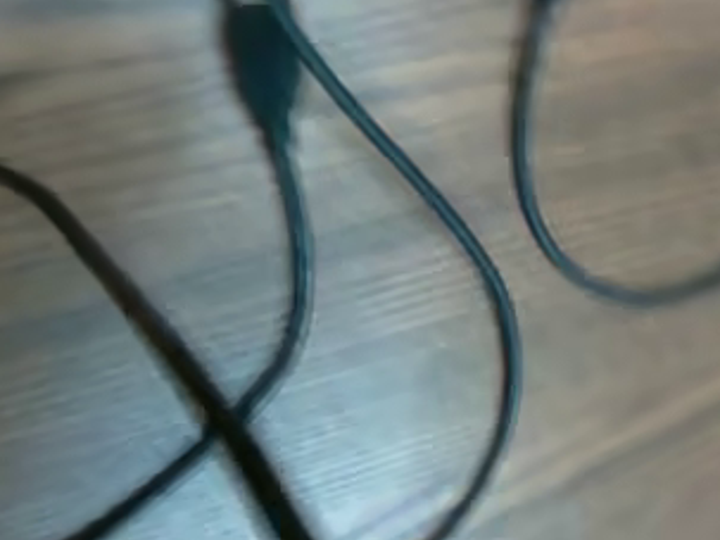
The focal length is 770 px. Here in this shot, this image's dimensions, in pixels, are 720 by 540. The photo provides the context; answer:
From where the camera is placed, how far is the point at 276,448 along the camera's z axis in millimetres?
232

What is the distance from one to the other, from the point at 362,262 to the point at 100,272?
0.072 metres

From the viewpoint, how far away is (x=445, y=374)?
24.0 cm

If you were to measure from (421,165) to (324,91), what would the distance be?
3.4cm

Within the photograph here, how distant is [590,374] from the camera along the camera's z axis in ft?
0.833

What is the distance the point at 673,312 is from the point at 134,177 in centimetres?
17.6

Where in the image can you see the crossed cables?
(512, 355)

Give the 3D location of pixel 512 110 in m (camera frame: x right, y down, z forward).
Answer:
(0.043, -0.045, 0.223)

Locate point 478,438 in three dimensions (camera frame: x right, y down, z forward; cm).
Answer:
(3.9, 5.5, 24.9)

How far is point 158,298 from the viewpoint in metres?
0.211

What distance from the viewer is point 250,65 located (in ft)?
0.662

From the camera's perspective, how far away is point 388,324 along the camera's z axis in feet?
0.756

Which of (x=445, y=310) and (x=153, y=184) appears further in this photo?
(x=445, y=310)

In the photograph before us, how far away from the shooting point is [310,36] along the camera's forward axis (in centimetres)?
20.4

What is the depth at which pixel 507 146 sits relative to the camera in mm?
225

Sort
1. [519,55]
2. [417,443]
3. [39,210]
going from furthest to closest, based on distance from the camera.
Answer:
[417,443] → [519,55] → [39,210]

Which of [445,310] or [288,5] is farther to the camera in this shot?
[445,310]

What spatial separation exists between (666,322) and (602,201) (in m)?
0.051
